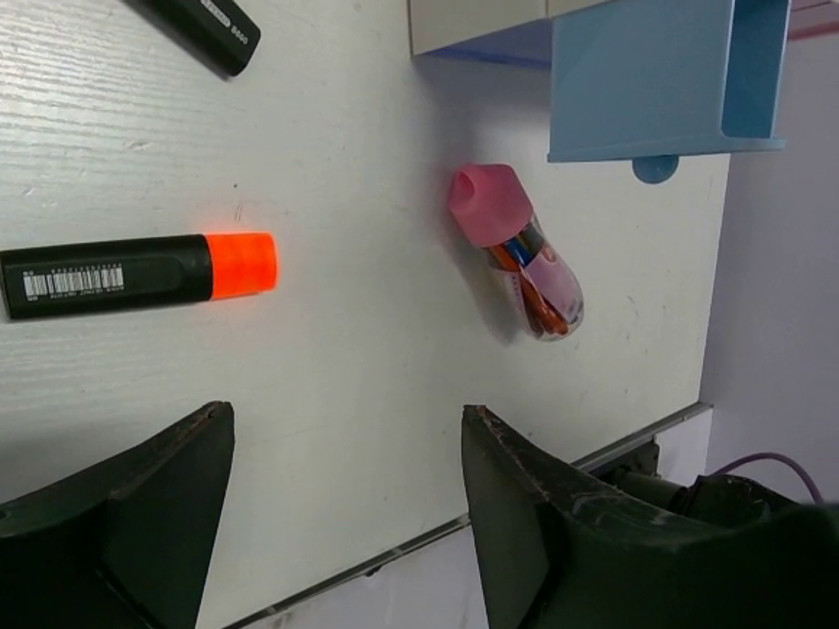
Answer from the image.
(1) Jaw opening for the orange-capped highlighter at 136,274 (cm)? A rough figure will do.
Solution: 3
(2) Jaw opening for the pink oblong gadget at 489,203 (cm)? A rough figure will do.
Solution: 3
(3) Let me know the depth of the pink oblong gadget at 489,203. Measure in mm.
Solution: 318
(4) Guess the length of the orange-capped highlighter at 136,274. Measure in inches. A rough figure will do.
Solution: 4
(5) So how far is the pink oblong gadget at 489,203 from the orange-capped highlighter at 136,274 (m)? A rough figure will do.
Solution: 0.20
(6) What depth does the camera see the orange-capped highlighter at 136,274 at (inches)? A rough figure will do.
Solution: 8
